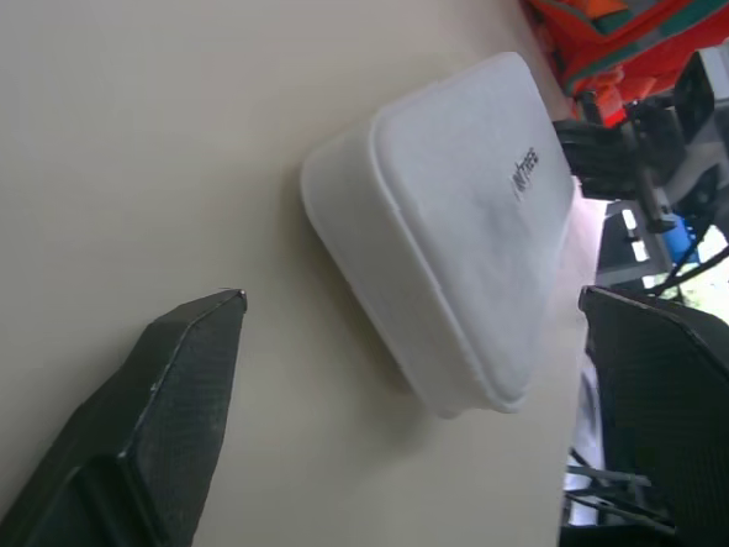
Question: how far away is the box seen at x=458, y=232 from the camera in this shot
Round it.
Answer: About 4 inches

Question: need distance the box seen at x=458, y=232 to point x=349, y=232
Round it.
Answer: About 1 inch

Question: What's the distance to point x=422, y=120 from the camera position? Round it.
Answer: About 5 inches

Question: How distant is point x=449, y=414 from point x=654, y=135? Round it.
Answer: About 9 inches

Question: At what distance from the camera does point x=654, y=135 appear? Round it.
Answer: About 11 inches

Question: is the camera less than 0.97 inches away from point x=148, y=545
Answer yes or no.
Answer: No

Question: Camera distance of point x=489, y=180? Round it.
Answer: About 6 inches

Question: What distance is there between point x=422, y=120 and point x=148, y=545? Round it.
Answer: About 4 inches

